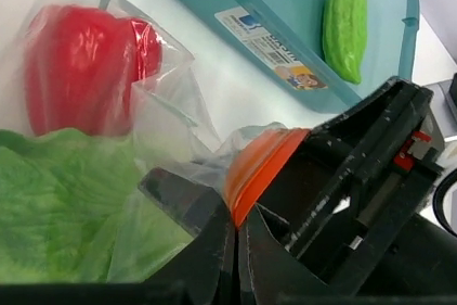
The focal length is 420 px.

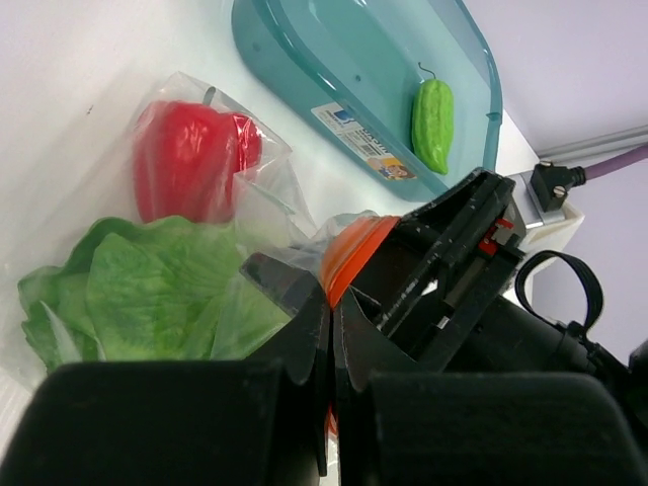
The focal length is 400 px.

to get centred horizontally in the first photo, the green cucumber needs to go left.
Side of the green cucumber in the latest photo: right.
